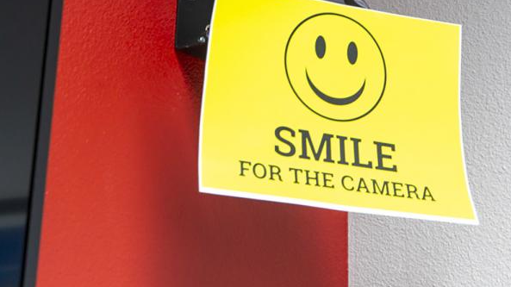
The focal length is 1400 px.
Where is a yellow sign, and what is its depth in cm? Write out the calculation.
Position in the image: (332, 106)
Edge pixels: (208, 59), (464, 159)
Size in the image = sqrt((464 - 208)^2 + (159 - 59)^2) = 275 px
Physical size: about 27.9 cm
Depth = focal length * physical size / size in the image = 1400 * 27.9 / 275 = 142.0 cm
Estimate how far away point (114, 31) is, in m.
1.48
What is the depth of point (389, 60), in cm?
145.7
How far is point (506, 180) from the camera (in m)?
1.68
